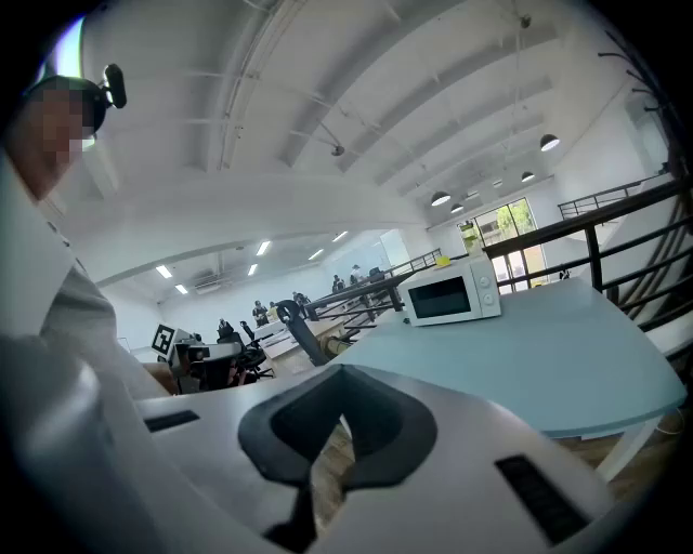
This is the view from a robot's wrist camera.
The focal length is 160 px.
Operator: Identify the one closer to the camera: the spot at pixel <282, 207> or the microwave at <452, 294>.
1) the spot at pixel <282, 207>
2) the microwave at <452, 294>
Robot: 2) the microwave at <452, 294>
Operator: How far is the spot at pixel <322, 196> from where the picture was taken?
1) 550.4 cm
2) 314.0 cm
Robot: 2) 314.0 cm
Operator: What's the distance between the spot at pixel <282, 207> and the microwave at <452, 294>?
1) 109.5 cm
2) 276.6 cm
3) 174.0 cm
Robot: 2) 276.6 cm
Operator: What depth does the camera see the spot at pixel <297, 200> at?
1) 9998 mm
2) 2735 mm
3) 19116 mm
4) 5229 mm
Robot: 2) 2735 mm
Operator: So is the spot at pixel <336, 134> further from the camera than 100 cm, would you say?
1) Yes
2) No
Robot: 1) Yes
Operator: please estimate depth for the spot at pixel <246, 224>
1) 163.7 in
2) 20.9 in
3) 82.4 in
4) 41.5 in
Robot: 3) 82.4 in
